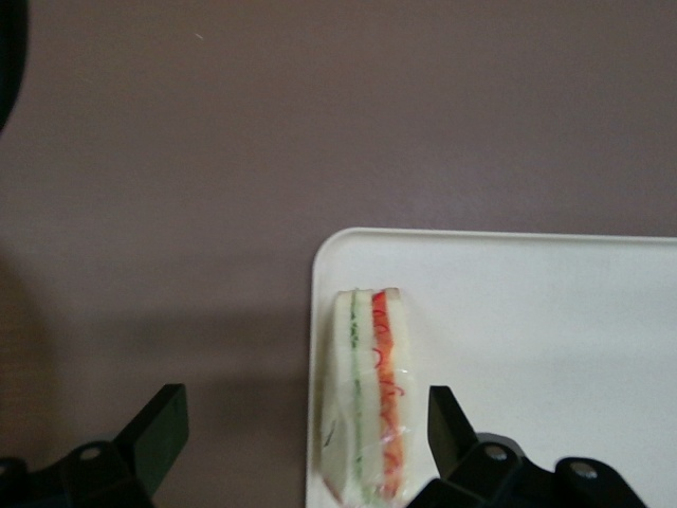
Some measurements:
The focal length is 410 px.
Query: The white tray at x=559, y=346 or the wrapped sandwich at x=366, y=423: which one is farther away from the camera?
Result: It would be the white tray.
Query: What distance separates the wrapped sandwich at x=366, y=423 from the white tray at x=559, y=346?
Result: My estimate is 17.0 cm.
